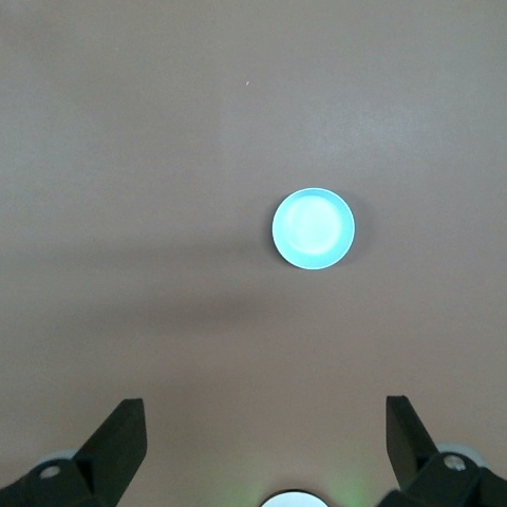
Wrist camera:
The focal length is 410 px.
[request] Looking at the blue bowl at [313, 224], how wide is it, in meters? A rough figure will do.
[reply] That'd be about 0.12 meters.
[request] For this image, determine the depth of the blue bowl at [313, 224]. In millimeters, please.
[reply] Looks like 625 millimeters.
